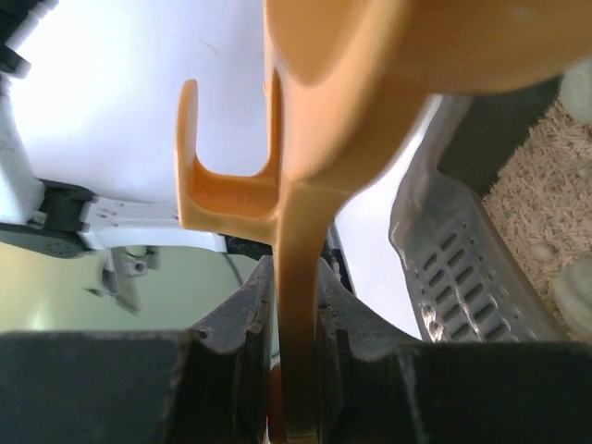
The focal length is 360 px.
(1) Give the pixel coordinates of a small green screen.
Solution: I don't see the small green screen anywhere in the frame.
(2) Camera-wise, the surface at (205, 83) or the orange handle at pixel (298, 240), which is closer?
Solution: The orange handle at pixel (298, 240), I think.
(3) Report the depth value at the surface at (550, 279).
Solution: Its depth is about 18 cm.
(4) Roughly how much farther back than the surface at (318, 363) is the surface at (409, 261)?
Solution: I'd say 11 cm.
